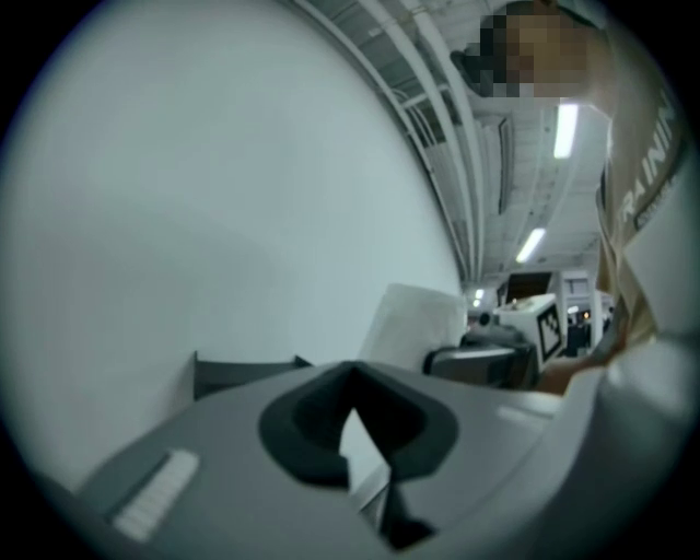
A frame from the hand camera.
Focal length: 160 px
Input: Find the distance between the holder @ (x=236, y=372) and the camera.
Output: about 0.18 metres
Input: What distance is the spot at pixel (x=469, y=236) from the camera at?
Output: about 2.09 metres
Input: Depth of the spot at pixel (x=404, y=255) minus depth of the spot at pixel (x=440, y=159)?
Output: about -0.41 metres
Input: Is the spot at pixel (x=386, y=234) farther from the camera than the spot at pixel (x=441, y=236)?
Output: no
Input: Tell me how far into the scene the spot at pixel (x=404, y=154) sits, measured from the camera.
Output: about 0.93 metres
